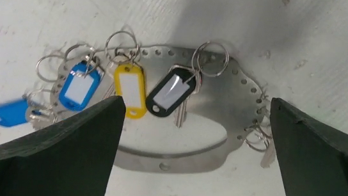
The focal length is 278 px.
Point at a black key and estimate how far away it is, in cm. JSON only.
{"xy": [169, 93], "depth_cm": 20.6}
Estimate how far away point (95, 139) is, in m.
0.112
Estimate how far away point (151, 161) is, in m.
0.248
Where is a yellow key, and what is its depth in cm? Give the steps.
Position in the image: (130, 90)
Endpoints: (115, 92), (145, 90)
Apparent size = √((145 − 115)² + (92 − 90)²) = 30 px
Actual size ≈ 2.3 cm
Distance from the camera = focal length × actual size ÷ apparent size = 278 × 2.3 ÷ 30 = 21.3 cm
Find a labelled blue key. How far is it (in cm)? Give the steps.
Position in the image: (79, 86)
Endpoints: (66, 79), (92, 95)
Apparent size = √((92 − 66)² + (95 − 79)²) = 31 px
Actual size ≈ 2.3 cm
Distance from the camera = focal length × actual size ÷ apparent size = 278 × 2.3 ÷ 31 = 20.6 cm
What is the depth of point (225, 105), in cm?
21.0
